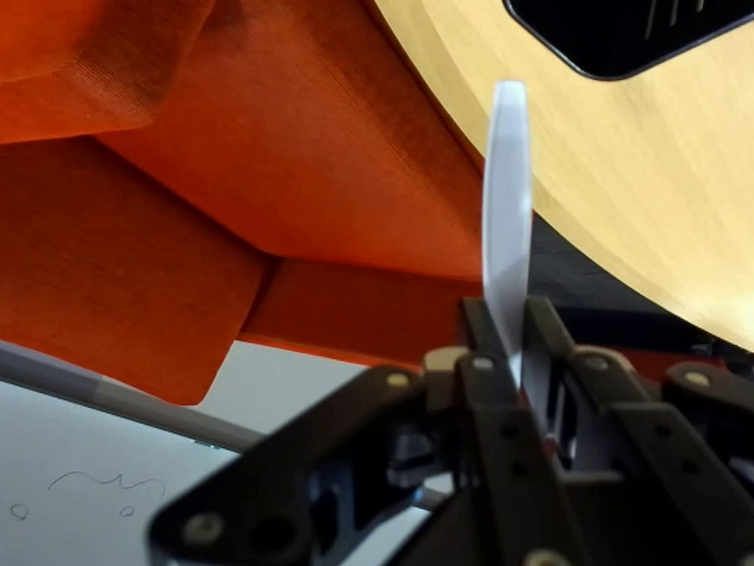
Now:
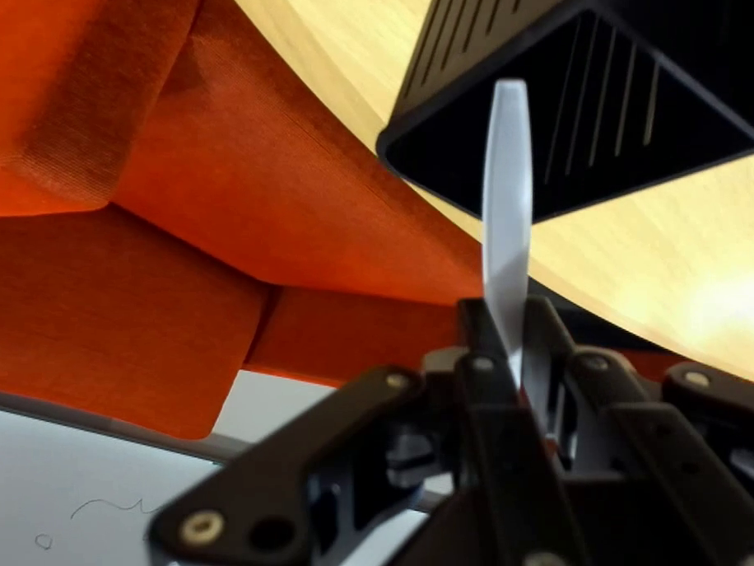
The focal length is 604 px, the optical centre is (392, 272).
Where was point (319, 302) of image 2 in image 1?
[320, 274]
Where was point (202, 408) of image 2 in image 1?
[197, 373]
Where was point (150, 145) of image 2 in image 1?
[175, 90]
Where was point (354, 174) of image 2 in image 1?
[378, 128]
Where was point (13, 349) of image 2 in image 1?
[16, 295]
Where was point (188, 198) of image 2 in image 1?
[203, 152]
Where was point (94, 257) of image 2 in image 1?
[101, 210]
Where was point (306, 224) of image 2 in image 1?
[321, 183]
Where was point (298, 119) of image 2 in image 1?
[331, 66]
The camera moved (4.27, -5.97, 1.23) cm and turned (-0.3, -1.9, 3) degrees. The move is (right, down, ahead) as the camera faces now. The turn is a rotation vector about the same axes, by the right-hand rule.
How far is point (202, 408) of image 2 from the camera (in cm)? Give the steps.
Match in image 1: (197, 373)
Lens distortion: small
Without the rotation = (197, 373) rotated by (0.3, 1.9, -3) degrees = (224, 378)
Shift in y = 378 - 408 = -30 px
Pixels from centre = 378 - 272 = 106 px
Depth = (focal length × move down - pixels from centre × move ahead) / shift = (604 × (-5.97) - 106 × 1.23) / (-30) = (-3605.88 - 130.38) / (-30) = -3736.26 / (-30) = 124.5 cm
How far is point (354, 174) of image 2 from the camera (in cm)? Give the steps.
Match in image 1: (378, 128)
Lens distortion: small
Without the rotation = (378, 128) rotated by (0.3, 1.9, -3) degrees = (390, 125)
Shift in y = 125 - 174 = -49 px
Pixels from centre = 125 - 272 = -147 px
Depth = (focal length × move down - pixels from centre × move ahead) / shift = (604 × (-5.97) - (-147) × 1.23) / (-49) = (-3605.88 - (-180.81)) / (-49) = -3425.07 / (-49) = 69.9 cm
